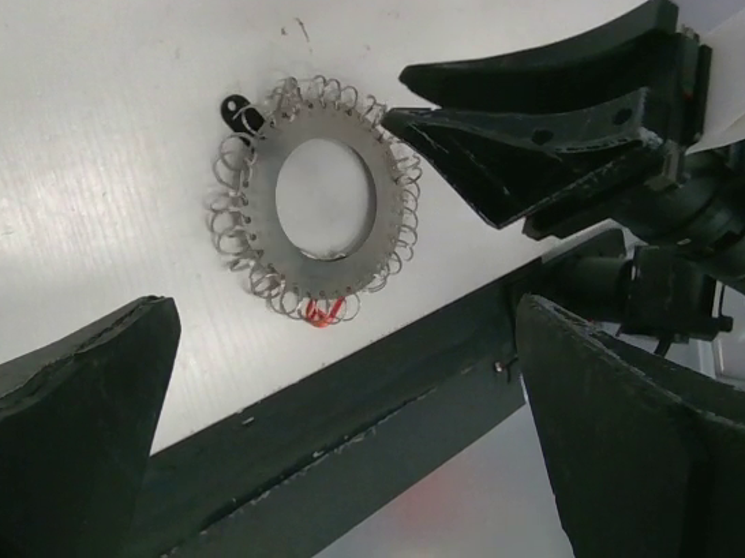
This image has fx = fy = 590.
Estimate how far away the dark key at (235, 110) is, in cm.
35.7
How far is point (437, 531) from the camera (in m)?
0.487
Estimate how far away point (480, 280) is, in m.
0.500
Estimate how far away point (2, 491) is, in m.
0.077
